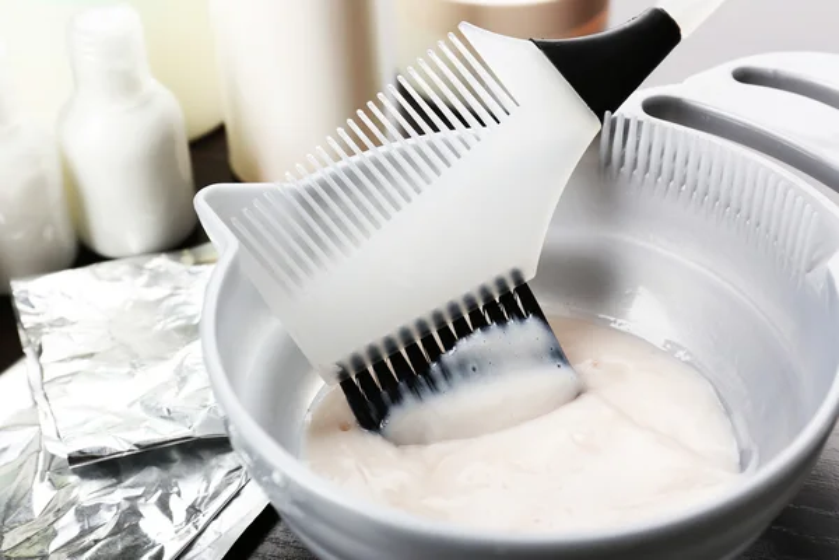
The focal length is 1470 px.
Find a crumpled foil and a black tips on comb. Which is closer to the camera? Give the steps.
Crumpled foil: pixel (119, 354), depth ≈ 40.7 cm
Black tips on comb: pixel (428, 353), depth ≈ 34.7 cm
Depths: 34.7 < 40.7
Closer to the camera: black tips on comb
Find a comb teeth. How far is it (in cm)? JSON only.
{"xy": [372, 165], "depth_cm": 34.6}
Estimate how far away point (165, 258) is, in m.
0.446
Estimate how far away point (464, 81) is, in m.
0.459
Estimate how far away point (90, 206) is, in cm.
43.8
